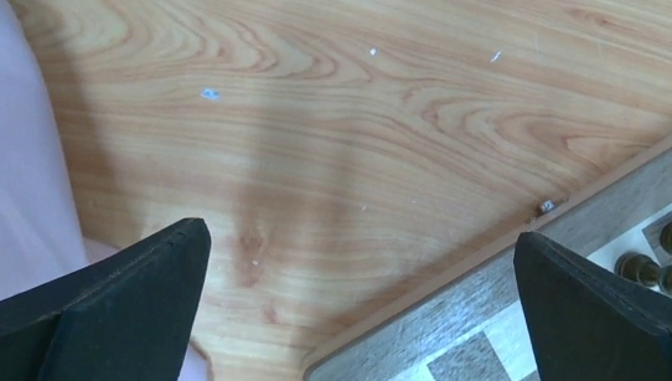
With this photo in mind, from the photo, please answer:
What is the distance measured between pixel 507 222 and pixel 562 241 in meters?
0.031

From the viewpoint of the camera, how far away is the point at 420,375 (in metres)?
0.245

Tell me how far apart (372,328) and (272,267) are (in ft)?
0.187

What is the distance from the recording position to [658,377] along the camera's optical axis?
74mm

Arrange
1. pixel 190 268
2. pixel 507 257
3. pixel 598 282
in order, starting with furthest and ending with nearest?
pixel 507 257, pixel 190 268, pixel 598 282

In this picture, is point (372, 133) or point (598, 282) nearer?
point (598, 282)

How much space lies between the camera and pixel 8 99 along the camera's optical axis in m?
0.217

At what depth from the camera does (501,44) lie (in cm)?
27.1

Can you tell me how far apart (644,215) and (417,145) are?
0.115m

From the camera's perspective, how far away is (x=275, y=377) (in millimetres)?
266

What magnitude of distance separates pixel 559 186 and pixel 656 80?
0.080 meters

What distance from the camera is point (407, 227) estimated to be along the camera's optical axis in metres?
0.269

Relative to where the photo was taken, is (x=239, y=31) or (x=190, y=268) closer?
(x=190, y=268)

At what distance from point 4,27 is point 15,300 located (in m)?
0.172

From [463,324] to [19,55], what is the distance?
0.223 meters

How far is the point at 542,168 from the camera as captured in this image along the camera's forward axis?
274 mm

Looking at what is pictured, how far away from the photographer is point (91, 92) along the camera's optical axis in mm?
257

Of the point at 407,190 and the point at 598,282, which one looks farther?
the point at 407,190

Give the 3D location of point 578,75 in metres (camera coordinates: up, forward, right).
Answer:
(0.061, 0.274, 0.128)

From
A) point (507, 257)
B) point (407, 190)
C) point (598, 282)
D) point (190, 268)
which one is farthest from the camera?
point (407, 190)

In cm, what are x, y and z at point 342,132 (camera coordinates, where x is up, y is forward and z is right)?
(2.9, 26.6, 0.4)

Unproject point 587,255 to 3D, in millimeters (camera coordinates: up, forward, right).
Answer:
(-31, 250, 120)

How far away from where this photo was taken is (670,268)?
21.8cm
